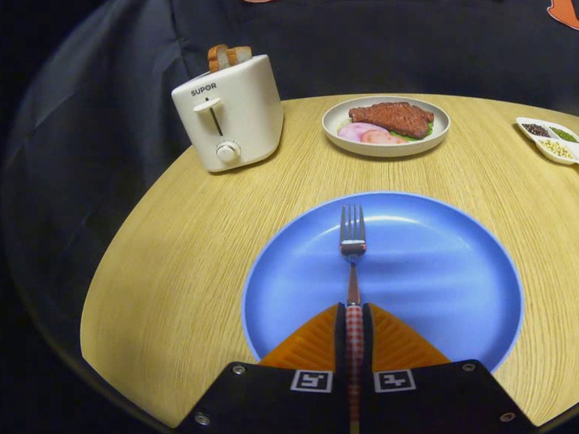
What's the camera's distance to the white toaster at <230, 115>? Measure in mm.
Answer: Maybe 282 mm.
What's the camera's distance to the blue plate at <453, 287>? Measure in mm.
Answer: Maybe 144 mm.
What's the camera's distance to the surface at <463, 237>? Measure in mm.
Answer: Maybe 161 mm.
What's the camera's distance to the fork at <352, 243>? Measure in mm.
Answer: Maybe 182 mm.
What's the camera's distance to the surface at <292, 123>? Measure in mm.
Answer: Maybe 443 mm.
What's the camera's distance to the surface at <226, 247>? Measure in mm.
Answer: Maybe 251 mm.
